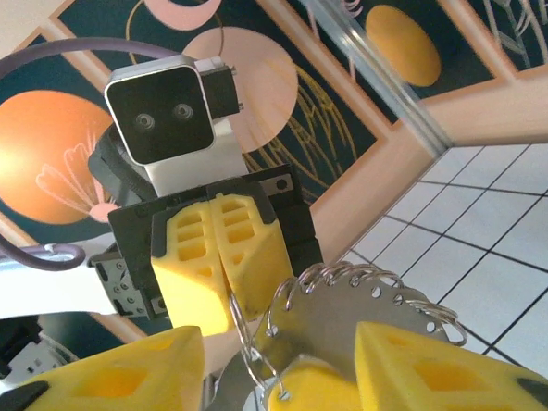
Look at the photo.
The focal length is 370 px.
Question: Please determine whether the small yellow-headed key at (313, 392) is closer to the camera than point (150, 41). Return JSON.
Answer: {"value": true}

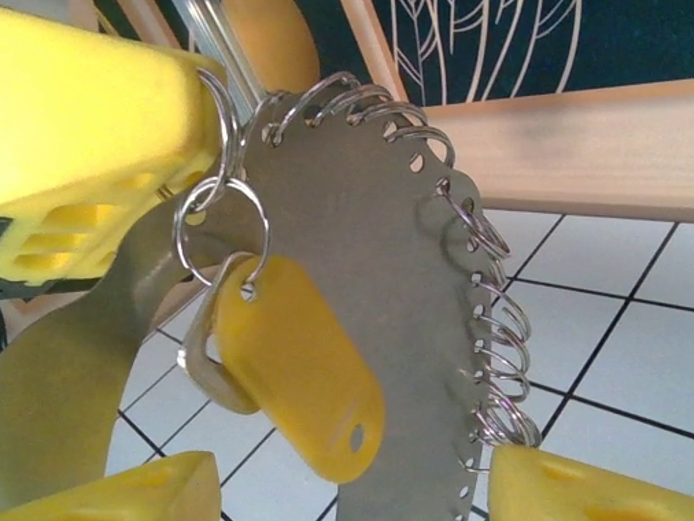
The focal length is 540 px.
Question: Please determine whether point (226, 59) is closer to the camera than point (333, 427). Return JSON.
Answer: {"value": false}

